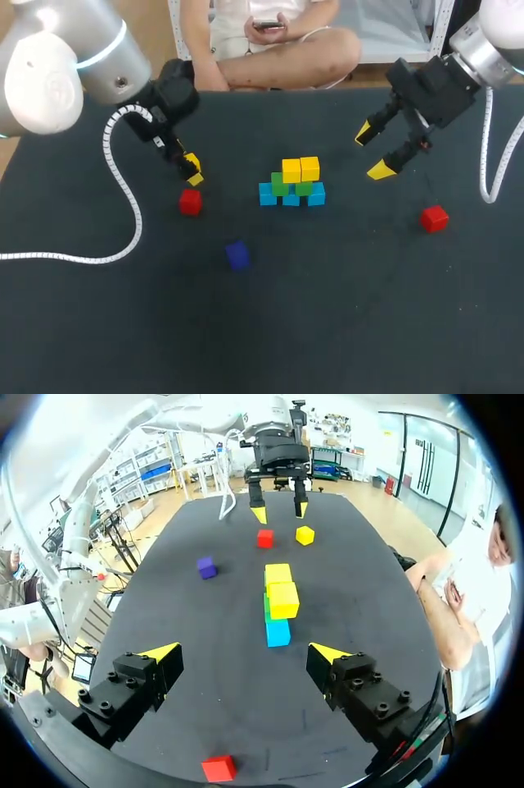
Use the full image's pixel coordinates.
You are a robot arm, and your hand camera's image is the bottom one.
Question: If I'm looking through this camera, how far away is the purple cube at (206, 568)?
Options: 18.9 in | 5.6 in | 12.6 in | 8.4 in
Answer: 12.6 in

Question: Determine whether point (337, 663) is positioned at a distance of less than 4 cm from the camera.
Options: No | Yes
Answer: No

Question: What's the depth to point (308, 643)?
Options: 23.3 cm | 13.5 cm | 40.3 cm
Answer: 23.3 cm

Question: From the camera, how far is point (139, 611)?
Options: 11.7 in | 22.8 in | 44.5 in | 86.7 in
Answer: 11.7 in

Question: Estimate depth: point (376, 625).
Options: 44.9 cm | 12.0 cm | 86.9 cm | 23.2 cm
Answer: 23.2 cm

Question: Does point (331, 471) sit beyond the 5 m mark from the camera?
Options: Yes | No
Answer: No

